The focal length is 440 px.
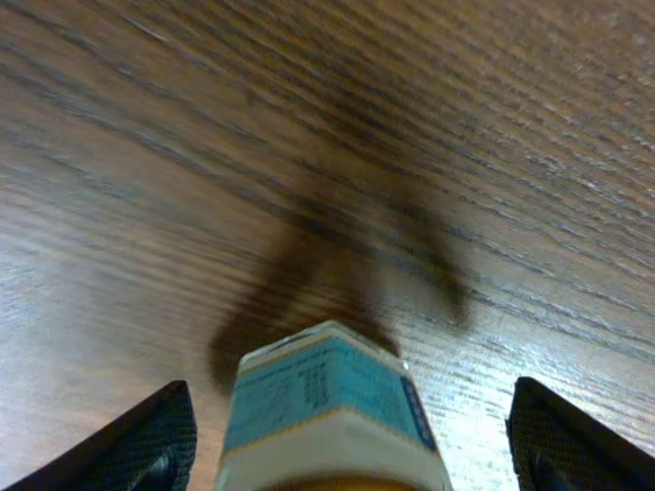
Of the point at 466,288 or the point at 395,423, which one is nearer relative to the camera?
the point at 395,423

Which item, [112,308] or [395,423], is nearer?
[395,423]

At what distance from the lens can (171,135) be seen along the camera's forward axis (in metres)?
0.09

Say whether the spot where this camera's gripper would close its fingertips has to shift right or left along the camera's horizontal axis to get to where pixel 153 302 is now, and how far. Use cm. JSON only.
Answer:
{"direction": "left", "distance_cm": 4.3}

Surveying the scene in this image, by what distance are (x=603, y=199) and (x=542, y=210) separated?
0.01 meters

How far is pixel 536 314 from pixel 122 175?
98 millimetres

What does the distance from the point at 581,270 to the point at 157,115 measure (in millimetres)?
99

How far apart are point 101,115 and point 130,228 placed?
22 millimetres

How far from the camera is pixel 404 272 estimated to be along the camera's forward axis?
0.326 ft

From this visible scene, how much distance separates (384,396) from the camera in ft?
0.27

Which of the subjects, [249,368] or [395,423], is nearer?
[395,423]

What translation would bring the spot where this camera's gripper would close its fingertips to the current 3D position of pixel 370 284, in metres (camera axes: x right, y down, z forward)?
(0.005, -0.025, 0.005)

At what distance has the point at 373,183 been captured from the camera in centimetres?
9.2

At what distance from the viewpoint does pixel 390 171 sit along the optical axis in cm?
9.2

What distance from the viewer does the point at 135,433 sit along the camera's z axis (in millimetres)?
74

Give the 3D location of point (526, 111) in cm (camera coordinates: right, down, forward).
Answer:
(4.1, -2.8, 8.9)

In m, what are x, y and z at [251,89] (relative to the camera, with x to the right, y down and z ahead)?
(-0.014, -0.030, 0.085)

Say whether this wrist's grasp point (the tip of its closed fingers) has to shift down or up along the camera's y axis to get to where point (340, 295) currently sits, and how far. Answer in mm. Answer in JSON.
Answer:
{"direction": "up", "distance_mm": 23}

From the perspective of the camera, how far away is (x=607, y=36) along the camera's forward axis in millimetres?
85

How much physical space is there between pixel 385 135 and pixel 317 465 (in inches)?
2.40

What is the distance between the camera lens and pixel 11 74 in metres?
0.08

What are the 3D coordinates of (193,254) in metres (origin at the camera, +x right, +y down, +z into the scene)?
(-0.028, 0.002, 0.096)

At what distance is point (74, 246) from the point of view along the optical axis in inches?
3.70

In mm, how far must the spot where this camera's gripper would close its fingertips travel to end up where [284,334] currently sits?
22
